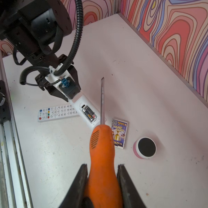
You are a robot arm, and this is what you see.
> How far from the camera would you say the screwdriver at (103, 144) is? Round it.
9 cm.
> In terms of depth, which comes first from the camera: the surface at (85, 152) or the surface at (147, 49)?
The surface at (85, 152).
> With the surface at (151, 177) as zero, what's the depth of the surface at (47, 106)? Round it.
10 cm.
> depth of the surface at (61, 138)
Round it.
43 cm.
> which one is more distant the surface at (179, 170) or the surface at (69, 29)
The surface at (179, 170).
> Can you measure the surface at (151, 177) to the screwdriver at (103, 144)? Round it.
38 cm.
